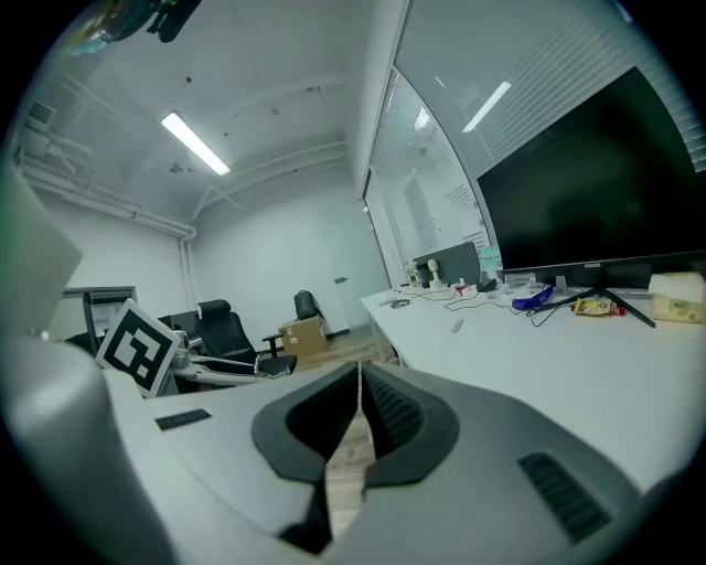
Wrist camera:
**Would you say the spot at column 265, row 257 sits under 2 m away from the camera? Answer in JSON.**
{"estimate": false}

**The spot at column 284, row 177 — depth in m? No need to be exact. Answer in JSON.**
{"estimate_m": 2.9}

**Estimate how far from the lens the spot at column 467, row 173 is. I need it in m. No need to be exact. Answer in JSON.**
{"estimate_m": 0.6}

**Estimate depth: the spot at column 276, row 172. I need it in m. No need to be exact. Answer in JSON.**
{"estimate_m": 2.8}

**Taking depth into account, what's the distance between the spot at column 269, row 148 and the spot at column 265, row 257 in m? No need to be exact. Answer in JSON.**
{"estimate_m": 2.0}

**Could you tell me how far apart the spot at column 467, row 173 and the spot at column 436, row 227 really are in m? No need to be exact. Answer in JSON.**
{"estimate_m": 0.5}

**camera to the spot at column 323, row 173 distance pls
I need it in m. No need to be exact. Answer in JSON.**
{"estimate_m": 2.9}

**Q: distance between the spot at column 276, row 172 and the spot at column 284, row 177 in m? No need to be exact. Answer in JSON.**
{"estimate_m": 0.2}

